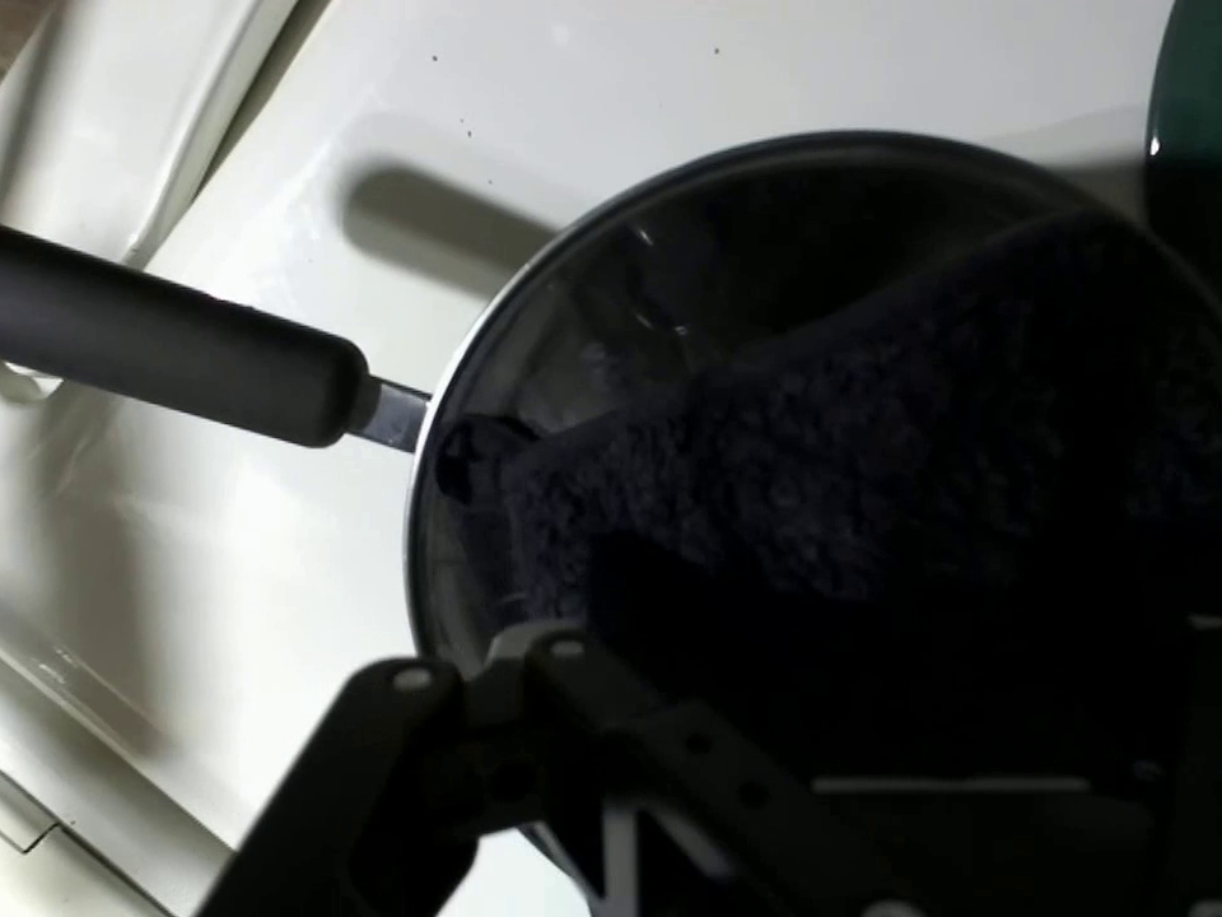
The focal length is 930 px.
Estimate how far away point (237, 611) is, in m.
0.355
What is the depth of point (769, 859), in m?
0.076
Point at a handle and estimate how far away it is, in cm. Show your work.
Position in the image: (108, 312)
Edge pixels: (107, 391), (146, 274)
Size in pixels = sqrt((146 - 107)**2 + (391 - 274)**2) = 123 px
Physical size ~ 2.7 cm
Depth = focal length * physical size / size in pixels = 930 * 2.7 / 123 = 20.4 cm
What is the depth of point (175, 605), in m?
0.357
